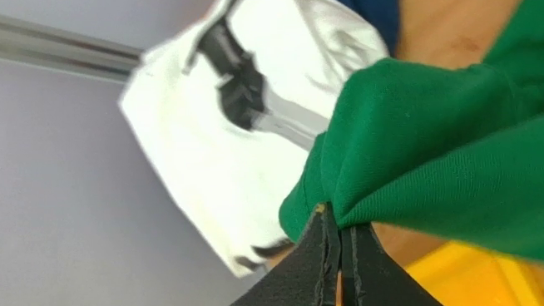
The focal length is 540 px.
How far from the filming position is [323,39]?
432mm

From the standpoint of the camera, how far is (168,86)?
1.691 ft

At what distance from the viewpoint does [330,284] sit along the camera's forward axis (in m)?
0.09

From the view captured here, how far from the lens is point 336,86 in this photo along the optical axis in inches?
16.39

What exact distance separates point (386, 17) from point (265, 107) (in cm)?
13.1

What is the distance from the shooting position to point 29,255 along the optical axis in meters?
0.48

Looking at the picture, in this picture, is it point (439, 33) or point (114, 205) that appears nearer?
point (439, 33)

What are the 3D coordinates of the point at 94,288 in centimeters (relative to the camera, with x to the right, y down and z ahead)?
(-15.3, 11.9, 49.6)

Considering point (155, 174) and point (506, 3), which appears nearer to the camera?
point (506, 3)

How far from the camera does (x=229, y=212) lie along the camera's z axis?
1.647 ft

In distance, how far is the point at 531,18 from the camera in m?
0.38

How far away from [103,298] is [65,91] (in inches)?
8.91

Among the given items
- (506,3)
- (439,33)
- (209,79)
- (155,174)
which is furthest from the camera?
(155,174)

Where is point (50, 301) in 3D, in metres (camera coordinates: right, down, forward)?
(-0.179, 0.121, 0.467)

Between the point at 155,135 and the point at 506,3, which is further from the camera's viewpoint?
the point at 155,135

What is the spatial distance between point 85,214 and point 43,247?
0.175 ft

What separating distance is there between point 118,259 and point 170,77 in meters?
0.18

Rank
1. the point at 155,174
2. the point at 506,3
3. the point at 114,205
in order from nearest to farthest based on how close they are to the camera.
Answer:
the point at 506,3, the point at 114,205, the point at 155,174

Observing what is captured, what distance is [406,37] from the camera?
0.47 m

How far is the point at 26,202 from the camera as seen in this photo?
1.650 feet

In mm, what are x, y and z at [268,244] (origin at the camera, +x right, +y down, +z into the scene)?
(-2, 83, 492)

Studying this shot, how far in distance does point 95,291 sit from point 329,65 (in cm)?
28.5

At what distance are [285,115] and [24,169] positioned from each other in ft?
0.81
